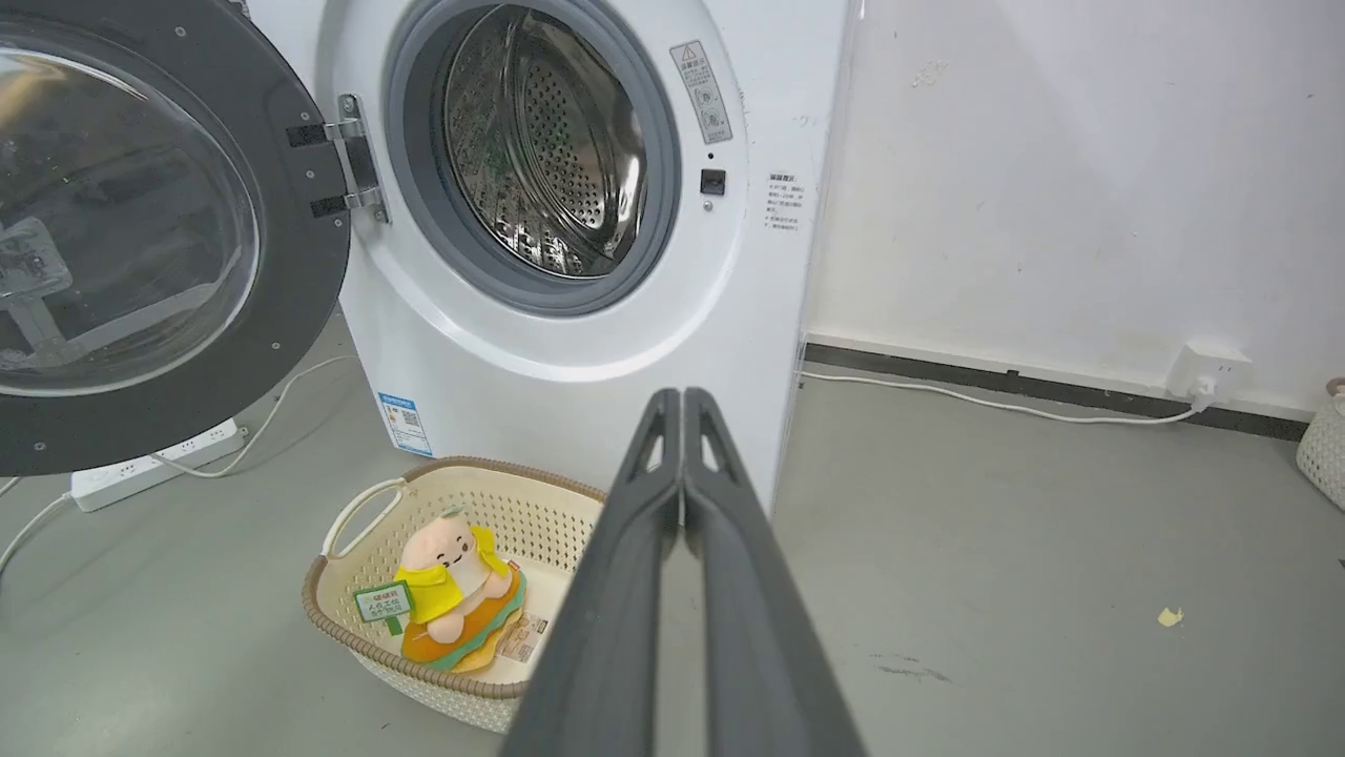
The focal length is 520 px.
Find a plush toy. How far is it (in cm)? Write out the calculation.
Location: (464, 585)
Endpoints: (408, 542), (485, 643)
Apparent size = sqrt((485 - 408)**2 + (643 - 542)**2) = 127 px
Real size ~ 13.7 cm
Distance = focal length * real size / apparent size = 520 * 13.7 / 127 = 56.1 cm
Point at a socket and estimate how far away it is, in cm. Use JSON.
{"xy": [1206, 361], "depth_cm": 83.2}
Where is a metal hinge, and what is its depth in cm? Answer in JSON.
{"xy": [343, 133], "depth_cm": 55.1}
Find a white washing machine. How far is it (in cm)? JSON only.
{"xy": [539, 161], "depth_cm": 79.7}
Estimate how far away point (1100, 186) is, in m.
0.790
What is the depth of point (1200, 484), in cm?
79.4
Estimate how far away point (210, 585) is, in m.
0.653
